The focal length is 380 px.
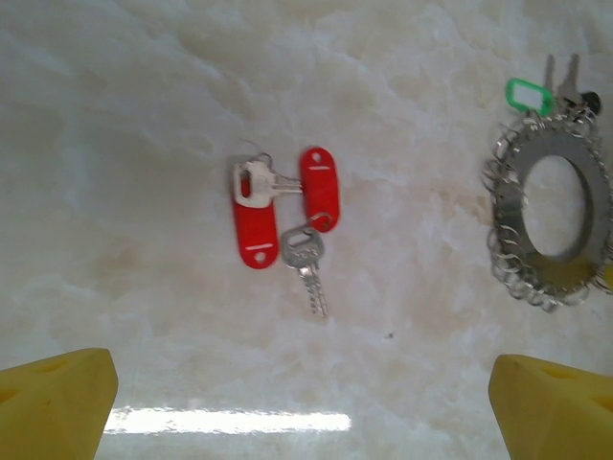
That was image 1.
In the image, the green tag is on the right.
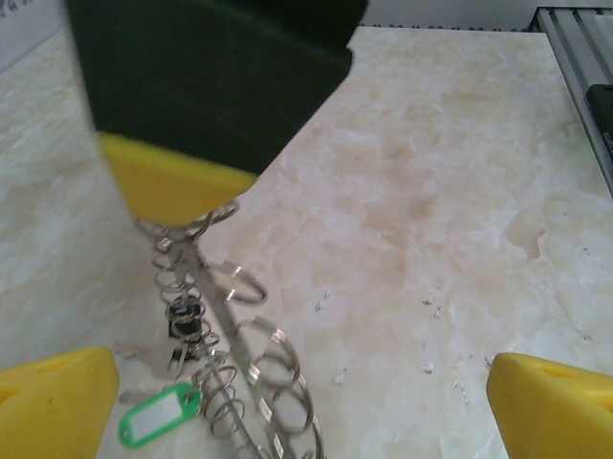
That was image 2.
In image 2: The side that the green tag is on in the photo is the left.
